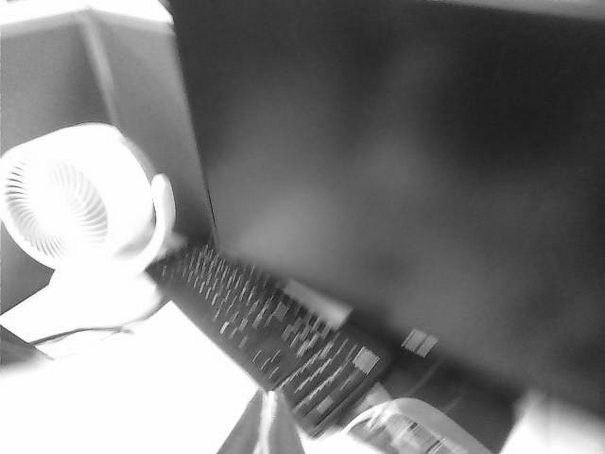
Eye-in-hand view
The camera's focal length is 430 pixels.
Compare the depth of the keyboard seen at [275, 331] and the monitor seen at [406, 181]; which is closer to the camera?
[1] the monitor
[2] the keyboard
1
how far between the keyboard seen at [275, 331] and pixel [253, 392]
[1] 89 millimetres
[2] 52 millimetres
1
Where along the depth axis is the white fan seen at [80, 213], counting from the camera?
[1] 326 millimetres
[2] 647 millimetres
2
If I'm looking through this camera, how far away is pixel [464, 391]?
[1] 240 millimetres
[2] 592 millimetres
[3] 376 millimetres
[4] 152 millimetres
2
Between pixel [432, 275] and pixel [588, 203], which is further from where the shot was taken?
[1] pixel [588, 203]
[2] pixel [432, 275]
2
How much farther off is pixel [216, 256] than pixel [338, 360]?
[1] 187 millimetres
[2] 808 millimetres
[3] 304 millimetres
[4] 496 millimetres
1
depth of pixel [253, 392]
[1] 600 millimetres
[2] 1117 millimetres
1
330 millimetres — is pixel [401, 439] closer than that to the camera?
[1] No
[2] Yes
1
